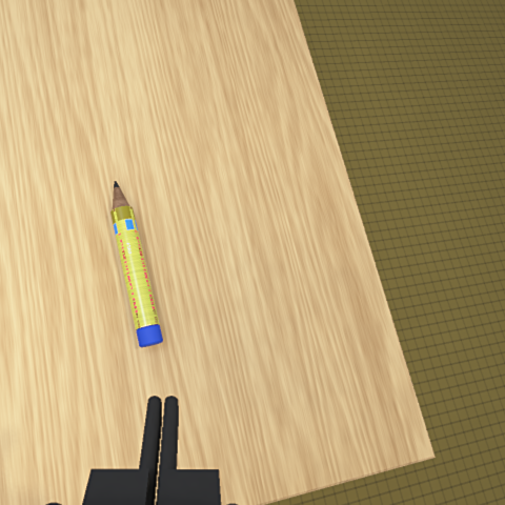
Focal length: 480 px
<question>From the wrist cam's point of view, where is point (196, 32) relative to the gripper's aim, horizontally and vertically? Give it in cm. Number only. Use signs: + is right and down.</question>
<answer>1.2, -13.8</answer>
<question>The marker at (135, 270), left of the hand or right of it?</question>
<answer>left</answer>
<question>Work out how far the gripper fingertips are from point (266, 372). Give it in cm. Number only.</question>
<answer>25.1</answer>
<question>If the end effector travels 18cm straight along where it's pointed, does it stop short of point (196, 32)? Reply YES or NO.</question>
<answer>YES</answer>
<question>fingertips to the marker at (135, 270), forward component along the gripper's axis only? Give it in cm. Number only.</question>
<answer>21.7</answer>
